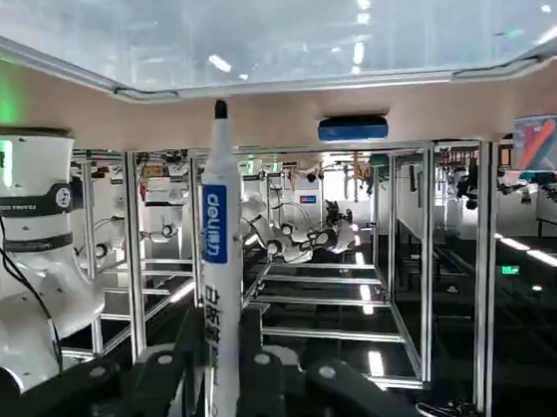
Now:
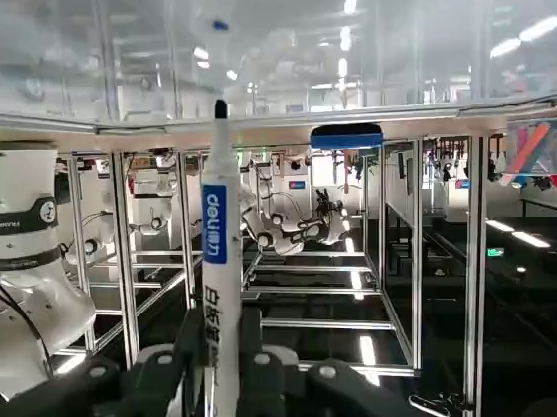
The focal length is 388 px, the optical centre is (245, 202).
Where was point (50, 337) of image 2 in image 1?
[60, 320]
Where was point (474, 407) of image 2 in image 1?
out of view
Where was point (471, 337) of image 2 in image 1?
[481, 340]
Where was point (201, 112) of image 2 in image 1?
[211, 70]
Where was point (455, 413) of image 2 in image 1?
out of view
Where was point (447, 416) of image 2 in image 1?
out of view
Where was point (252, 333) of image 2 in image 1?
on the gripper
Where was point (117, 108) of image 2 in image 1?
[134, 59]
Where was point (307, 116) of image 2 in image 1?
[309, 79]
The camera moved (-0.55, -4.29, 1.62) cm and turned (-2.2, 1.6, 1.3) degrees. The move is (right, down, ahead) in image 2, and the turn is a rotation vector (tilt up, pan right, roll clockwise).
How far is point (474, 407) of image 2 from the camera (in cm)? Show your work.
Same point in image 1: out of view, so can't triangulate
Depth by eye ≈ 113.3 cm
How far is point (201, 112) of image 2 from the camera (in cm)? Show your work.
Same point in image 1: (211, 70)
Lens distortion: small
Without the rotation = (211, 70) rotated by (2.2, -1.6, -1.3) degrees = (196, 54)
Parallax in y = 54 - 112 = -58 px
Pixels from centre = 54 - 202 = -148 px
Depth = (focal length · move down - pixels from centre · move ahead) / parallax = (388 · (-4.29) - (-148) · 1.62) / (-58) = (-1664.52 - (-239.76)) / (-58) = -1424.76 / (-58) = 24.6 cm
